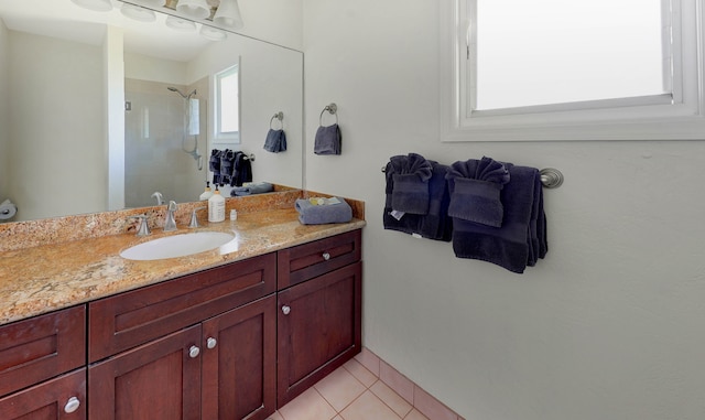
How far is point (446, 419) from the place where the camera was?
4.57 feet

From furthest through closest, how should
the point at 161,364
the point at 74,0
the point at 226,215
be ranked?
the point at 226,215 → the point at 74,0 → the point at 161,364

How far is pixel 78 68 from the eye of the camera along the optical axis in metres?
1.25

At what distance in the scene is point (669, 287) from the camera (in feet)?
2.75

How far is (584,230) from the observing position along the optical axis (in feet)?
3.18

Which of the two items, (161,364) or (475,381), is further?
(475,381)

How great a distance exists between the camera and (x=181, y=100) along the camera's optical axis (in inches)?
62.2

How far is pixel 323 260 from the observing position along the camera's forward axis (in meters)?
1.52

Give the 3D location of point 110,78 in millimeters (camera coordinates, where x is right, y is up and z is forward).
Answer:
(-1063, 576, 1336)

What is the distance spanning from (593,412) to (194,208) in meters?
1.88

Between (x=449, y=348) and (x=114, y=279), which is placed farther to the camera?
(x=449, y=348)

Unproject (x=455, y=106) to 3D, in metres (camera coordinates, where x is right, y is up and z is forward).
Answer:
(0.43, 0.43, 1.26)

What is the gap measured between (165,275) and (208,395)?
511 mm

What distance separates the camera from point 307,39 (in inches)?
77.9

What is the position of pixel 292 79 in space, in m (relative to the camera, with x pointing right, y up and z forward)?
(-0.39, 0.85, 2.00)

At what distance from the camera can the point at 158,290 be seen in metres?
0.98

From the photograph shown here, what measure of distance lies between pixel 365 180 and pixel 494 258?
0.82 meters

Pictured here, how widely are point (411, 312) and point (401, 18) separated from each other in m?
1.41

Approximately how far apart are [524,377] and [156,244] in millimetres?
1602

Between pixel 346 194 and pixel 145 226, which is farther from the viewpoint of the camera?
pixel 346 194

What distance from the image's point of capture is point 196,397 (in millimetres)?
1102

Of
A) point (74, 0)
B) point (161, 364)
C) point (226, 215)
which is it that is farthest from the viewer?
point (226, 215)

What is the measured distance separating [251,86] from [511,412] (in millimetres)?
2123
